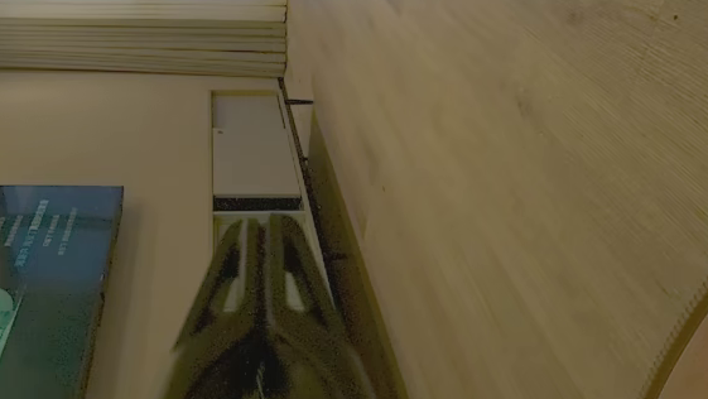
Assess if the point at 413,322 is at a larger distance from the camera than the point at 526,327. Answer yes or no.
yes
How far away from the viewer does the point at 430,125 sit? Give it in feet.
roughly 5 feet
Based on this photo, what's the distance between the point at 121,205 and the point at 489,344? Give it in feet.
roughly 6 feet
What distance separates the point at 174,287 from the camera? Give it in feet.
roughly 7 feet
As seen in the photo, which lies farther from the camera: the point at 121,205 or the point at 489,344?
the point at 121,205
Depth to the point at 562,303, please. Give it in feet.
roughly 3 feet
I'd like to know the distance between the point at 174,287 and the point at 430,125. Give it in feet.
roughly 4 feet
